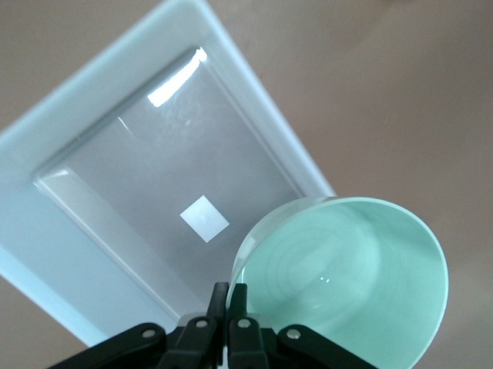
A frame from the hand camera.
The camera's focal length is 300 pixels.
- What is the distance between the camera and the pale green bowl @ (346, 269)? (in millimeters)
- Around 194mm.
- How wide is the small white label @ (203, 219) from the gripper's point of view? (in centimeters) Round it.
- Around 5cm.
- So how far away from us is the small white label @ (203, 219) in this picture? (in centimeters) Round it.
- Around 34cm.
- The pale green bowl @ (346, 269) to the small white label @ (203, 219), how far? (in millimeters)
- Around 185mm.
